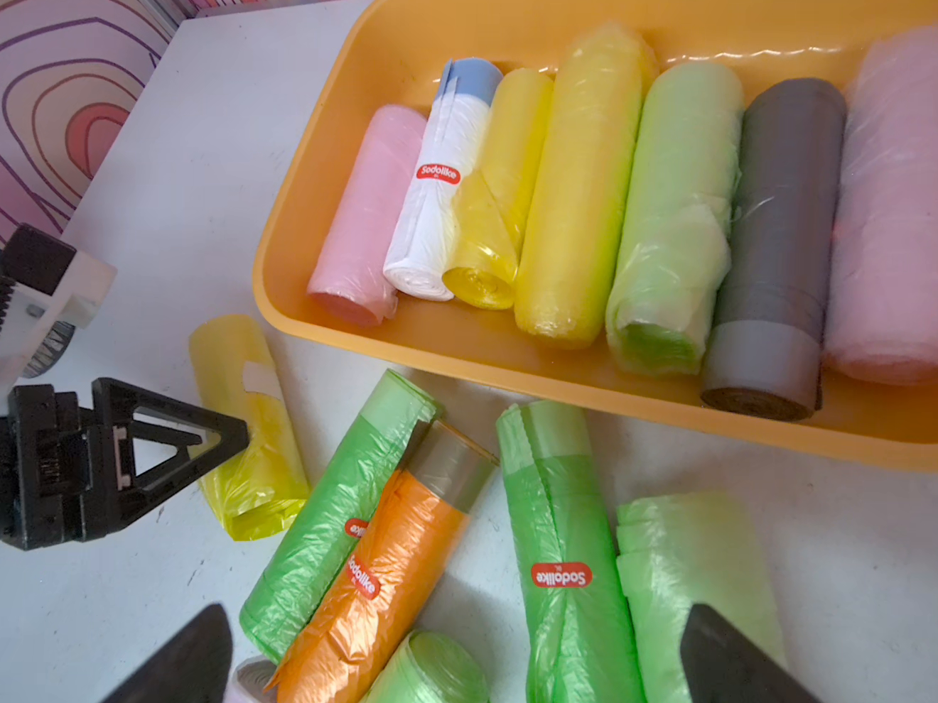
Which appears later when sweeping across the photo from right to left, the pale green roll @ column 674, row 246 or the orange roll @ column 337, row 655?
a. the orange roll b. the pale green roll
a
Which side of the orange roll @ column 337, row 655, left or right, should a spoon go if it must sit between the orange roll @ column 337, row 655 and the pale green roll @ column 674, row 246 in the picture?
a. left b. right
b
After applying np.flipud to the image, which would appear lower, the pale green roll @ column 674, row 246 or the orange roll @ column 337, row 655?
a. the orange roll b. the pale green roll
b
